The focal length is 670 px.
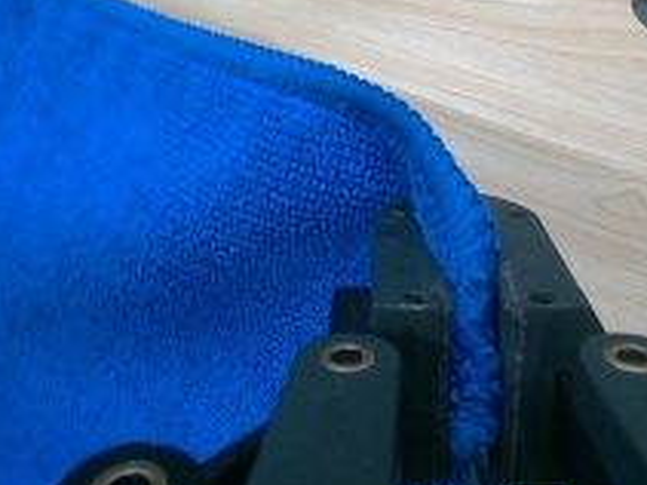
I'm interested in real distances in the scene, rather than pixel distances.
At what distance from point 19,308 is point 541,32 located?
0.202 meters

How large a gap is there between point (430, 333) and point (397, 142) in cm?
4.8

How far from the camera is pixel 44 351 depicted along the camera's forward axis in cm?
19.1

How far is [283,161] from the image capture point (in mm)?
145

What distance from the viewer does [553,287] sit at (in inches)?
3.11

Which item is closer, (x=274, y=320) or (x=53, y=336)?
(x=274, y=320)

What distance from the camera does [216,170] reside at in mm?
163

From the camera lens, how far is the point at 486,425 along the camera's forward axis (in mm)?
79

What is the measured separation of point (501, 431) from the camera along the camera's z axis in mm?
79

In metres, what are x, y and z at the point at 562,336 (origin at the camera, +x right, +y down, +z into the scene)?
(0.028, 0.011, 0.075)

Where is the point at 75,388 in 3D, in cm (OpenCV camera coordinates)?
(-6.5, 3.8, 18.6)

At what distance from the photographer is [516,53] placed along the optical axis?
0.245 metres

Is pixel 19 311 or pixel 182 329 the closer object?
pixel 182 329

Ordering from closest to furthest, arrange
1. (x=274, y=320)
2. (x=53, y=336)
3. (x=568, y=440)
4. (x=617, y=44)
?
(x=568, y=440) → (x=274, y=320) → (x=53, y=336) → (x=617, y=44)

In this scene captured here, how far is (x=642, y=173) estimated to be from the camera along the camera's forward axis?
205mm

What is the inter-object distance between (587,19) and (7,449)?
239mm

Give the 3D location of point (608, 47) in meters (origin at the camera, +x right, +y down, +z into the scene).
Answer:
(0.106, -0.072, 0.234)

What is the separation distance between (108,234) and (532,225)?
0.121 metres

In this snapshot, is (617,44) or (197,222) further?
(617,44)

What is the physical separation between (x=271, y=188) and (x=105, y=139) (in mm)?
63

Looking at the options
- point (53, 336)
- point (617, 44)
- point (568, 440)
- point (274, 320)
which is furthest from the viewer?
point (617, 44)

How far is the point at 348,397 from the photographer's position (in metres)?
0.066
